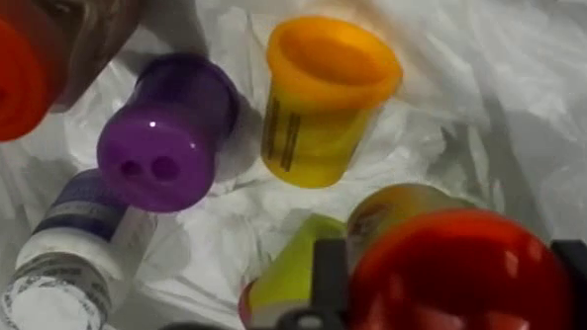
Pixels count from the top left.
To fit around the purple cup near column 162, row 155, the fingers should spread 4.0 centimetres.
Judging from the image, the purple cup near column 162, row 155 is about 7.0 centimetres long.
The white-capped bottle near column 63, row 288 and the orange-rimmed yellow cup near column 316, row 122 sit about 11.5 centimetres from each other.
